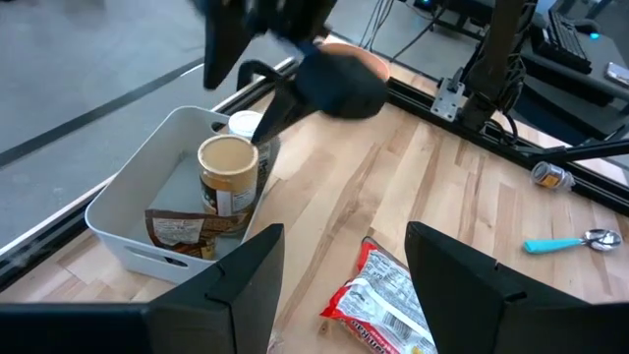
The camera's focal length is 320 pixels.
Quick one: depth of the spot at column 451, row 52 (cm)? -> roughly 307.1 cm
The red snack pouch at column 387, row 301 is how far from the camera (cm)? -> roughly 33.6 cm
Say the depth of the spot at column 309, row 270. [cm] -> roughly 37.6 cm
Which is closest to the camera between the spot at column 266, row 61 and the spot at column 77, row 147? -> the spot at column 77, row 147
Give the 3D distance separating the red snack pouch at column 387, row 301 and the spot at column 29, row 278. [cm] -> roughly 35.5 cm
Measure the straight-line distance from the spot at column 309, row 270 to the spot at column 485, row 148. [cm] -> roughly 46.6 cm
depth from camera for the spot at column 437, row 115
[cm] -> roughly 64.2 cm
